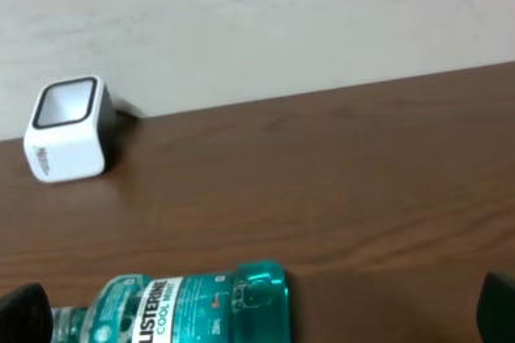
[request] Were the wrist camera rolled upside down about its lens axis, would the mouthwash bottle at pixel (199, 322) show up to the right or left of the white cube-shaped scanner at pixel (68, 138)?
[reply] Left.
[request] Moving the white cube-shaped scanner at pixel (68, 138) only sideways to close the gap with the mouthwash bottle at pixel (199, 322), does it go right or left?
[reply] Right.
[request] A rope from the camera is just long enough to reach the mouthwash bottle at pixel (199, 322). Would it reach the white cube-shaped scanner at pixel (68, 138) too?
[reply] No.
